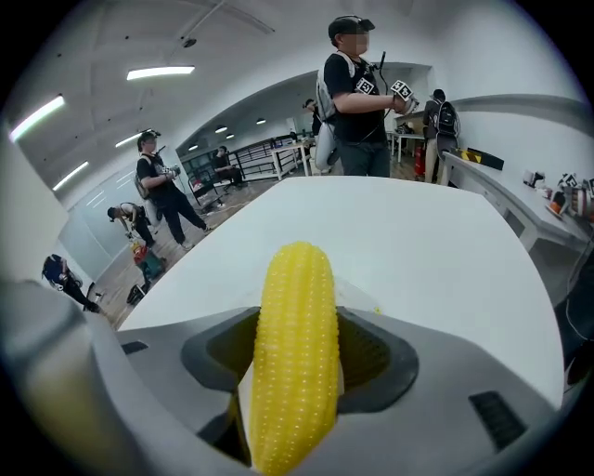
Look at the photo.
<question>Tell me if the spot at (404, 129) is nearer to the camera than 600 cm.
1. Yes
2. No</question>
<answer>1</answer>
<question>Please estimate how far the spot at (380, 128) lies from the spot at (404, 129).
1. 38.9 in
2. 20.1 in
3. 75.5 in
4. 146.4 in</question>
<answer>4</answer>
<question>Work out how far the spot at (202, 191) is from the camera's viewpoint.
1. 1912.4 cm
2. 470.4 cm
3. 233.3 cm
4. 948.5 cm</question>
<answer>3</answer>
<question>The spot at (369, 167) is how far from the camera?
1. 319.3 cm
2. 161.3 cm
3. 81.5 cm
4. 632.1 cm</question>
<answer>3</answer>
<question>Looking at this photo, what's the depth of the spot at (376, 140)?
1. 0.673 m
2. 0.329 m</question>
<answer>1</answer>
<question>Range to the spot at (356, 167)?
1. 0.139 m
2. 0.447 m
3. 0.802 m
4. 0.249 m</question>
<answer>3</answer>
